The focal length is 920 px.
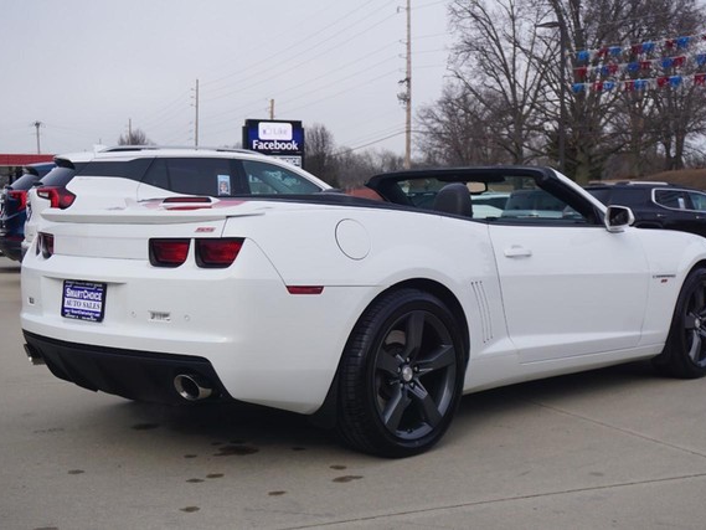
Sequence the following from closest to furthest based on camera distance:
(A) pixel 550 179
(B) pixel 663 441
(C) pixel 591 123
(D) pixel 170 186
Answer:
(B) pixel 663 441 → (A) pixel 550 179 → (D) pixel 170 186 → (C) pixel 591 123

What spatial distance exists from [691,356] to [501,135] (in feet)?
139

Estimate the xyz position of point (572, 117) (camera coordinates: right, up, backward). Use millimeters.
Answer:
(10566, 7103, -44118)

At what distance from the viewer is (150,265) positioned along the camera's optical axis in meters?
4.25

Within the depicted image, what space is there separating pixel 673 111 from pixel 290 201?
42.3m

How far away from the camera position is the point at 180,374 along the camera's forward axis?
408 cm

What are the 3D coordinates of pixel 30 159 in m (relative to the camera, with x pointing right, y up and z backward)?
(-21.97, 7.18, -62.94)

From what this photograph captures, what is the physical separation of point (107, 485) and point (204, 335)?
0.82 meters

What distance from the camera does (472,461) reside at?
14.9 ft

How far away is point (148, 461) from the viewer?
4533 millimetres

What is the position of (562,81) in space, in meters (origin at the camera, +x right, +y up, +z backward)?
(7.86, 6.88, -34.37)

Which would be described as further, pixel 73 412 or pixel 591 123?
pixel 591 123

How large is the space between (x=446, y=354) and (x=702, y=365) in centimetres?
282

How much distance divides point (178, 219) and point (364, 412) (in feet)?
4.08

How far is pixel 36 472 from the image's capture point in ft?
14.2

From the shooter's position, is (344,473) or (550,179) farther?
(550,179)

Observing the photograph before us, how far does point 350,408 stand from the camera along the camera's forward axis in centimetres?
431

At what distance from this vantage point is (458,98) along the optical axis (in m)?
50.7

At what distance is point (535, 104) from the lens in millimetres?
45232

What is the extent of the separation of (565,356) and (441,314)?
120cm

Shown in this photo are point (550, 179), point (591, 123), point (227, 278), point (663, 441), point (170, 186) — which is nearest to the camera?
point (227, 278)

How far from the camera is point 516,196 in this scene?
241 inches

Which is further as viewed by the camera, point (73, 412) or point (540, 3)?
point (540, 3)
